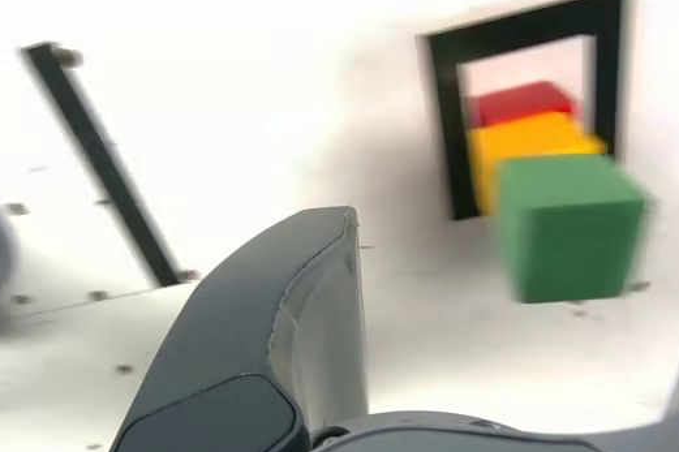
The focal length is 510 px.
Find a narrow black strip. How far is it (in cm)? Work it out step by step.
Location: (74, 113)
Edge pixels: (37, 46), (174, 284)
Size in pixels = sqrt((174 - 37)^2 + (284 - 46)^2) = 275 px
Actual size: about 14.8 cm
Depth = focal length * actual size / size in pixels = 510 * 14.8 / 275 = 27.4 cm
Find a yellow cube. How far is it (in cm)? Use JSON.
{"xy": [550, 133], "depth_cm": 21.4}
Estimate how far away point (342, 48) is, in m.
0.247
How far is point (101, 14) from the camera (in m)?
0.236
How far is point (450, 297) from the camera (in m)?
0.332
